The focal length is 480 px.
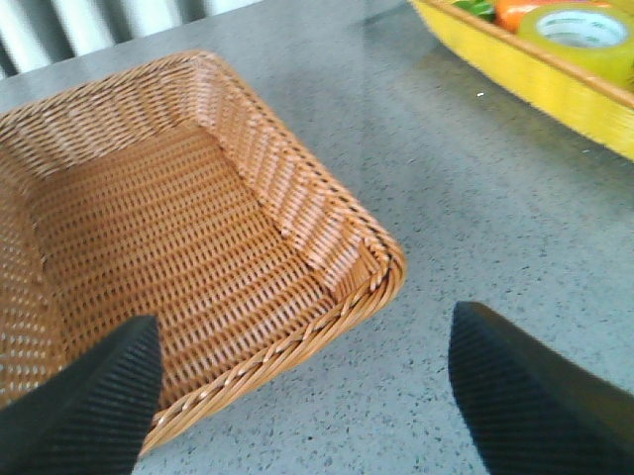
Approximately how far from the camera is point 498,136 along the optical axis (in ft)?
1.456

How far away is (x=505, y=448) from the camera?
0.272 feet

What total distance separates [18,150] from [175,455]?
0.994ft

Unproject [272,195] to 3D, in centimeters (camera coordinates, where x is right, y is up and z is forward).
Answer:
(-3.5, 1.6, 38.2)

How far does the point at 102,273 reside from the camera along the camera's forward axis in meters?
0.361

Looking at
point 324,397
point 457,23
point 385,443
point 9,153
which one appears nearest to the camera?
point 385,443

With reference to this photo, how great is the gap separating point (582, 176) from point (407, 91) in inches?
7.52

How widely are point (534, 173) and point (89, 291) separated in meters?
0.359

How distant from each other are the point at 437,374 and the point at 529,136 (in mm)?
248

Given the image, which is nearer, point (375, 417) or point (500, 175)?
point (375, 417)

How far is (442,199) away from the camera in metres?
0.398

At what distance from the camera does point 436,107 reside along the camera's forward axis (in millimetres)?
483

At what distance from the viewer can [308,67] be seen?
0.558m

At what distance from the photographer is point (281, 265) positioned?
350 millimetres

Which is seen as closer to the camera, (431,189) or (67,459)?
(67,459)

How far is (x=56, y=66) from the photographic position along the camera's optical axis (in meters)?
0.610

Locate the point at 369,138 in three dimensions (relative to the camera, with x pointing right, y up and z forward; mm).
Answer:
(49, 73, 461)

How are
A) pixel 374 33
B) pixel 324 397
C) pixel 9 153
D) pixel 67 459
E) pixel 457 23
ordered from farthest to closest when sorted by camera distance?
pixel 374 33
pixel 457 23
pixel 9 153
pixel 324 397
pixel 67 459

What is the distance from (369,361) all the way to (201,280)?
132 mm

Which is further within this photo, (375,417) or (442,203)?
(442,203)

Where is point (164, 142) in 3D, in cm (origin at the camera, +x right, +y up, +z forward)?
(-14.4, 6.8, 45.9)

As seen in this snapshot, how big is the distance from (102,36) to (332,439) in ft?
1.896

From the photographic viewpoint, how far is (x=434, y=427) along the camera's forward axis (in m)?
0.280
